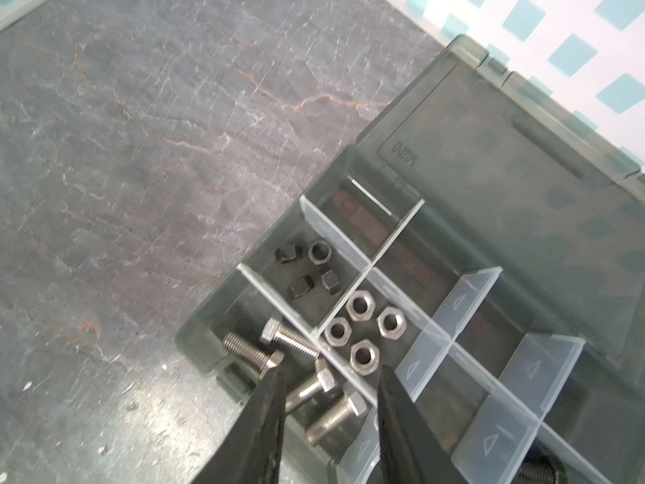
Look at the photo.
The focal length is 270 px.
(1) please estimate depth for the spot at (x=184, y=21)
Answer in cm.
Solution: ~30.4 centimeters
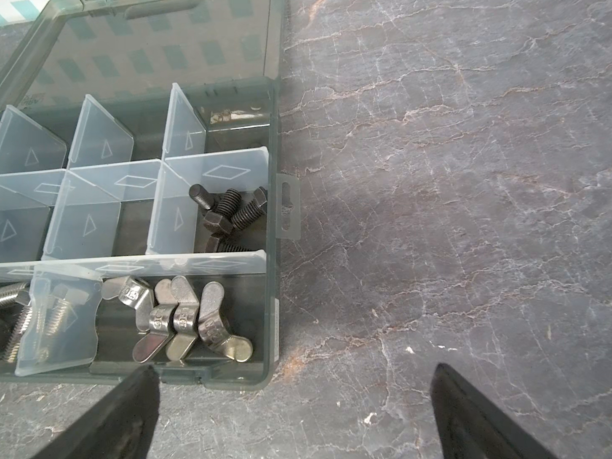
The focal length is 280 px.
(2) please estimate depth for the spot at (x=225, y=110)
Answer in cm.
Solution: ~23.4 centimeters
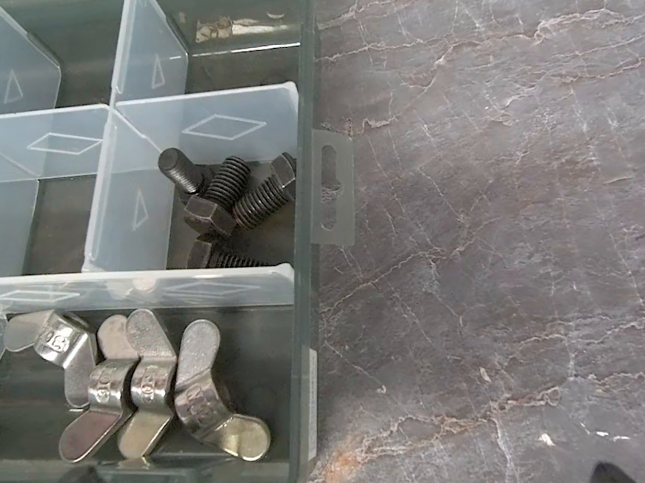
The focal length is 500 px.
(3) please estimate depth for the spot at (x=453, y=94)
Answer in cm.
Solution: ~23.2 centimeters
